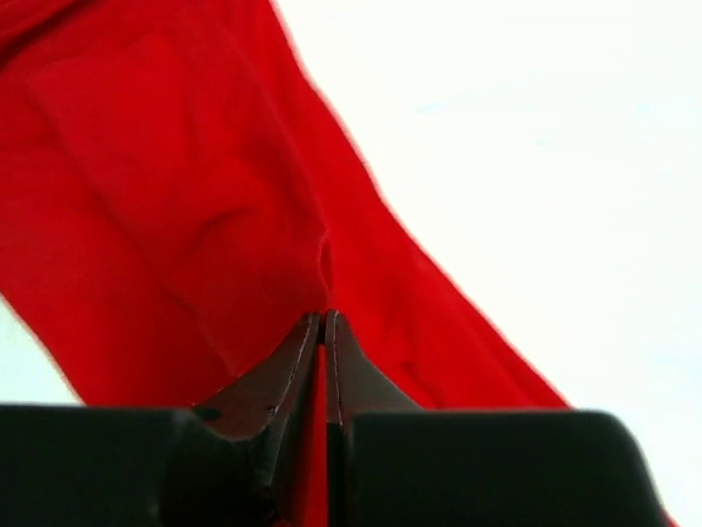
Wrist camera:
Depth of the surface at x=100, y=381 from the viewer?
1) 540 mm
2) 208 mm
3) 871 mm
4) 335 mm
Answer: 2) 208 mm
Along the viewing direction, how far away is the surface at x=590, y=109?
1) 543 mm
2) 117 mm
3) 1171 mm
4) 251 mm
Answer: 4) 251 mm
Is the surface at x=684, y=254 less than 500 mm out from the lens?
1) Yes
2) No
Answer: 1) Yes
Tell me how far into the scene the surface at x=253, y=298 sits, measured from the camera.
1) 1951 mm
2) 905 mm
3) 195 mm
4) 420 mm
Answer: 3) 195 mm
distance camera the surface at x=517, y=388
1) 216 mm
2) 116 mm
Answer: 1) 216 mm
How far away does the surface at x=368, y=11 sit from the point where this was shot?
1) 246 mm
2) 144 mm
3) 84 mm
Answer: 1) 246 mm
